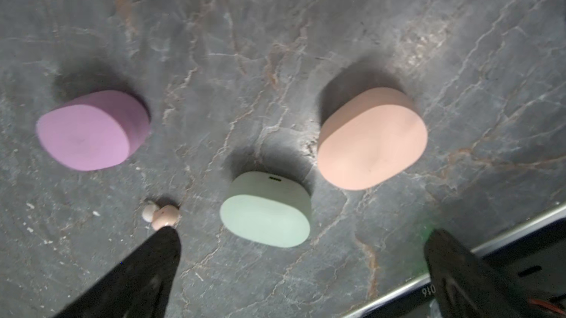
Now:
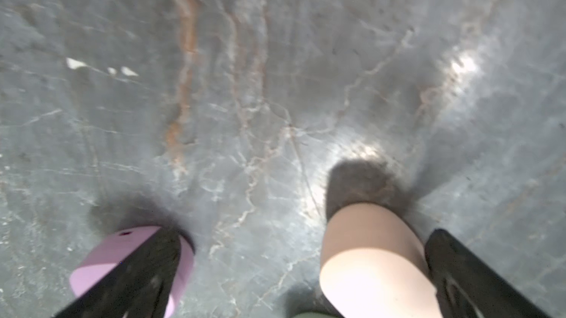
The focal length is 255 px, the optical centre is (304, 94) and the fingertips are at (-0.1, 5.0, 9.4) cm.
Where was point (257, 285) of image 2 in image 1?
[206, 149]
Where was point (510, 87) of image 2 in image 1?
out of view
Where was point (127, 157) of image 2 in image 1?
[83, 19]
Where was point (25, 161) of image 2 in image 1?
out of view
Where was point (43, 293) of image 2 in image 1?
[16, 179]
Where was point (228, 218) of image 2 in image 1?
[176, 79]
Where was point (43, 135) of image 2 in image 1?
[5, 0]
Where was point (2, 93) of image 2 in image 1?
out of view
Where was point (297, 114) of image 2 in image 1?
out of view
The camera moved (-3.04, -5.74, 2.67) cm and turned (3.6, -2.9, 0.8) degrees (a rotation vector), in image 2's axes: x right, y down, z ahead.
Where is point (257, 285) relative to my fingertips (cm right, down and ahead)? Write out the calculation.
Match in image 1: (206, 149)
Lens distortion: small
Without the rotation = (206, 149) rotated by (-3.6, 2.9, -0.8) degrees = (220, 166)
Disparity in y = 166 - 285 = -119 px
Pixels from centre = 166 - 94 = 72 px
Depth = (focal length × move down - pixels from centre × move ahead) / disparity = (255 × (-5.74) - 72 × 2.67) / (-119) = (-1463.7 - 192.24) / (-119) = -1655.94 / (-119) = 13.9 cm
Right of the camera ≈ -2.6 cm
Down from the camera ≈ 9.8 cm
Offset = (right, down, depth) - fingertips = (-2.6, 9.8, 13.9) - (-0.1, 5.0, 9.4) = (-2.5, 4.8, 4.5) cm
Between the fingers? no
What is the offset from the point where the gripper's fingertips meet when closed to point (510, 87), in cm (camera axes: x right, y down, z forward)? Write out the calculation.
Match in image 1: out of view, so can't triangulate
Estimated depth ≈ 8.6 cm
Right of the camera = (x - centre x) × depth / focal length = (510 - 304) × 8.6 / 255 = 6.9 cm
Down from the camera = (y - centre y) × depth / focal length = (87 - 94) × 8.6 / 255 = -0.2 cm
Offset = (right, down, depth) - fingertips = (6.9, -0.2, 8.6) - (-0.1, 5.0, 9.4) = (7.0, -5.2, -0.8) cm
Between the fingers? no
